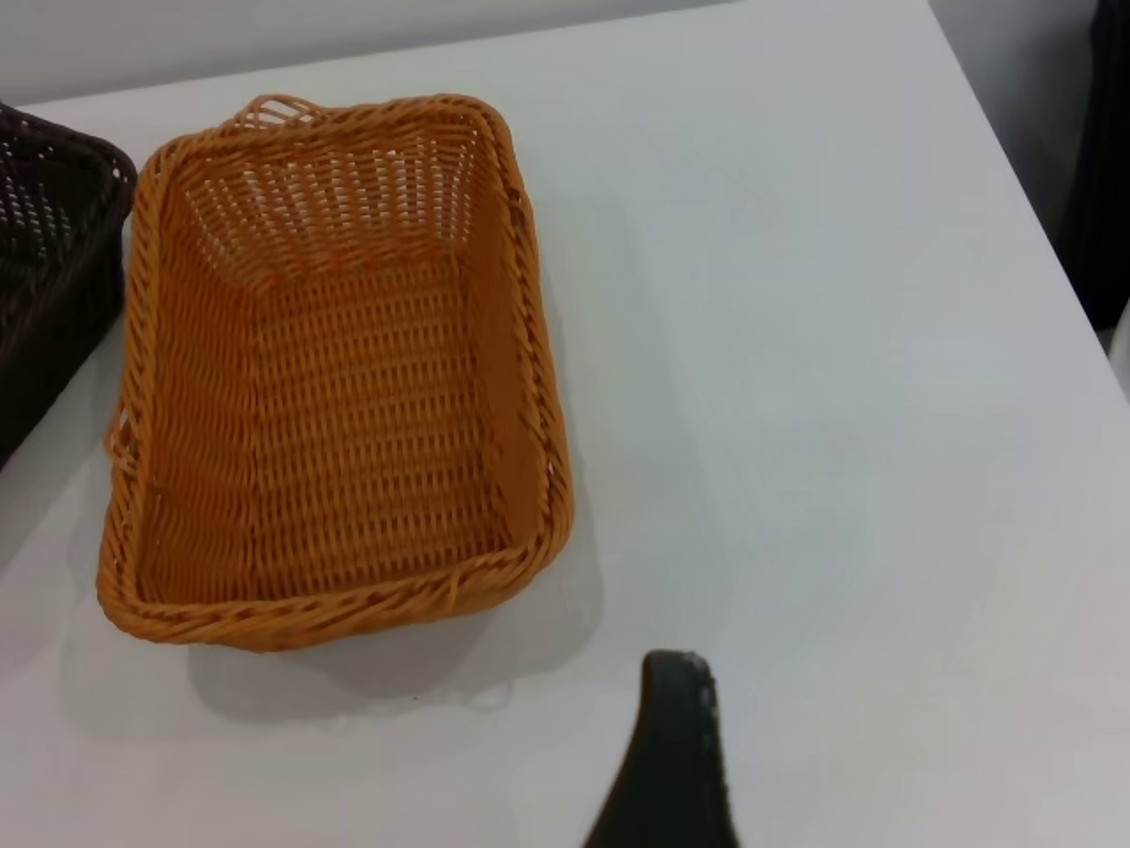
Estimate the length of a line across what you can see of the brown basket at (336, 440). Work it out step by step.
True size ≈ 19.0 cm
Opposite edges: (126, 372), (551, 372)
Size in the image = 551 - 126 = 425 px
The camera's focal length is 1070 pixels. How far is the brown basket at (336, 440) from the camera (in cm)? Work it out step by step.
Distance = focal length · true size / size in the image = 1070 · 19.0 / 425 = 47.8 cm
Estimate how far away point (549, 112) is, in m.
0.625
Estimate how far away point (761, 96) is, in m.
0.619
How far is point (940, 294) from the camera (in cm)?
54.4
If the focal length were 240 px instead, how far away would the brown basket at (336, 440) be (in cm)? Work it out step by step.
Distance = focal length · true size / size in the image = 240 · 19.0 / 425 = 10.7 cm
